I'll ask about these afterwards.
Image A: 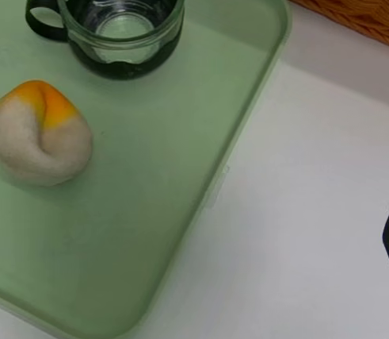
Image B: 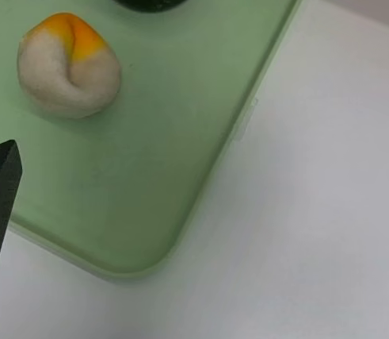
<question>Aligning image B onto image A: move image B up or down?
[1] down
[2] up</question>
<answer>1</answer>
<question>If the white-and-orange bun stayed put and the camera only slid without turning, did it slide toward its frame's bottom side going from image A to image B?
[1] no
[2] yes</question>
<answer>2</answer>
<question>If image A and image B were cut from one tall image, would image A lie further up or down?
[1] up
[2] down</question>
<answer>1</answer>
